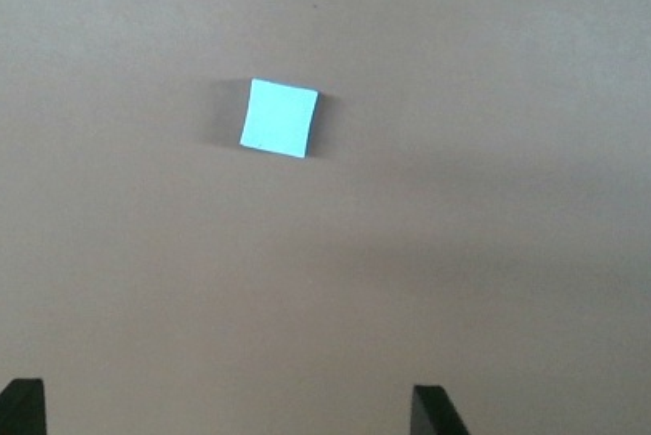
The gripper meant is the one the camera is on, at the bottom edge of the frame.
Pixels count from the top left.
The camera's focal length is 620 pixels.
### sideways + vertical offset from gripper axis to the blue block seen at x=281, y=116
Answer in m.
Move 0.021 metres to the right and 0.089 metres up.

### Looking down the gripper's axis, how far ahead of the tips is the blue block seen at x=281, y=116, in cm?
Still 39.3 centimetres.

